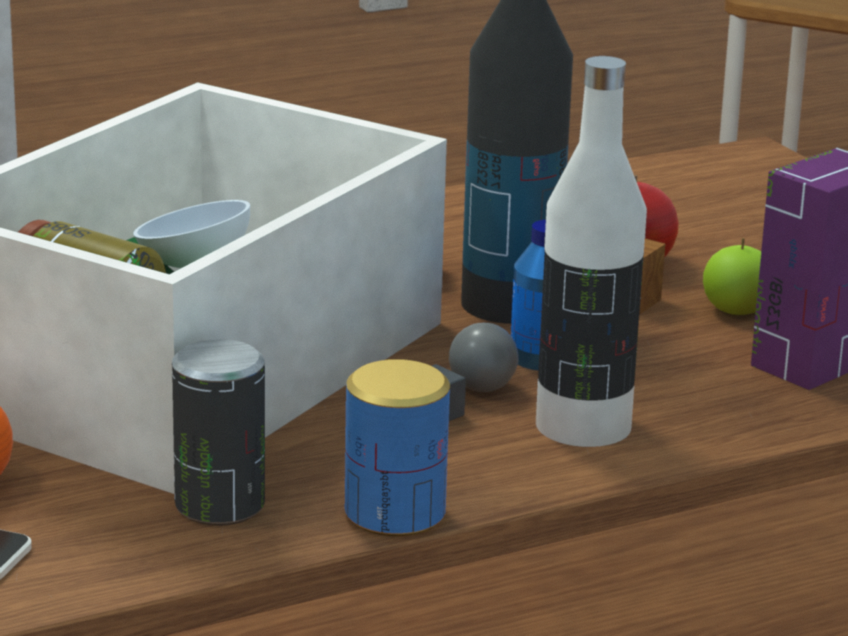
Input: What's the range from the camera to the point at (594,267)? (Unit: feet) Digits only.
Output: 5.7
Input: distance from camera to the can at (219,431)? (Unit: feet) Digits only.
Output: 5.3
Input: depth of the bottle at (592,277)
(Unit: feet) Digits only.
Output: 5.7
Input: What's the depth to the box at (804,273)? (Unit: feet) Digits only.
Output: 6.1
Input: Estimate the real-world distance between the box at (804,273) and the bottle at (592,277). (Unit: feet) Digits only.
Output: 0.7
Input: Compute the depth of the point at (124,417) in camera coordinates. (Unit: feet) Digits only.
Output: 5.6
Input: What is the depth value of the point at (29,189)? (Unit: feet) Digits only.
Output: 6.1
